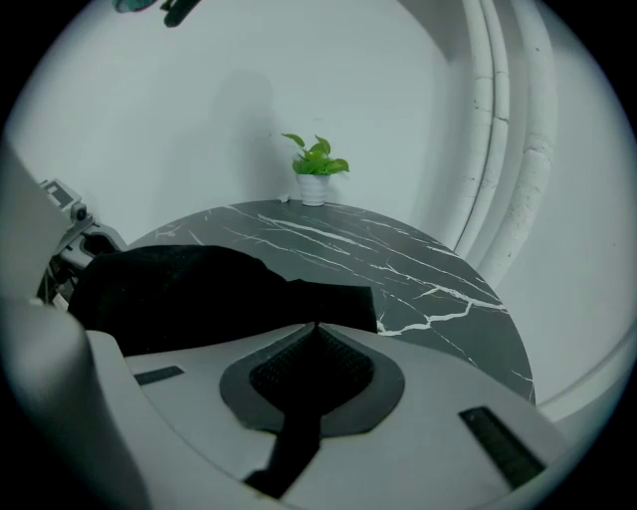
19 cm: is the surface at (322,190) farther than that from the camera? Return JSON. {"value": true}
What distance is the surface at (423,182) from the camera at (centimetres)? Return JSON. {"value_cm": 59.6}
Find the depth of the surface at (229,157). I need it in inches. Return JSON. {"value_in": 16.3}
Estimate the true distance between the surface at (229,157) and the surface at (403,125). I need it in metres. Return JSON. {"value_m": 0.671}
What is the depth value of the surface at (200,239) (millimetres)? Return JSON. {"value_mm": 265}
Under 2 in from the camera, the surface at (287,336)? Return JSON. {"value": false}
